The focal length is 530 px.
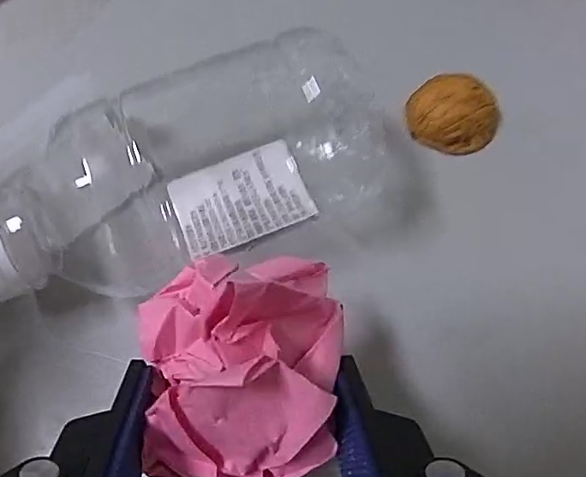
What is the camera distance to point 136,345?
0.160m

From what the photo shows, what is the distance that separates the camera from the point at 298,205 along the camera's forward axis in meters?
0.179

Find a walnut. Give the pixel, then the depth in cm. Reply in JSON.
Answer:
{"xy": [452, 114], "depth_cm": 17.7}

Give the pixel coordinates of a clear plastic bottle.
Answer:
(170, 187)

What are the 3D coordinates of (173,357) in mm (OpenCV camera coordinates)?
(-27, 27, 116)

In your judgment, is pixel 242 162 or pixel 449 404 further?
pixel 242 162

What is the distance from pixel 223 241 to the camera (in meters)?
0.175

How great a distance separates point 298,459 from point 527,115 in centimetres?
15.8

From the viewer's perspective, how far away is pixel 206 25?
0.223 meters

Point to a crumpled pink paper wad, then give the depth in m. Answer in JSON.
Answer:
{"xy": [242, 376], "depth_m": 0.103}

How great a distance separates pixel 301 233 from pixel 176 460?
91mm

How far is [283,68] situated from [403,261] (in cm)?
7.2

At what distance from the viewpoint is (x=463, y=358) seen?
153mm

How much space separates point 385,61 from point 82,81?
131 mm

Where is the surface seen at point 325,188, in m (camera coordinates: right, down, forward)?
(0.011, -0.017, 0.182)

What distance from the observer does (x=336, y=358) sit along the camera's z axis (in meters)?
0.116

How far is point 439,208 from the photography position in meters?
0.175

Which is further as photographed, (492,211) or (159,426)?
(492,211)

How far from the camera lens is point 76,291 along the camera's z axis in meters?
0.170

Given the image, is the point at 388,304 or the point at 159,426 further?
the point at 388,304
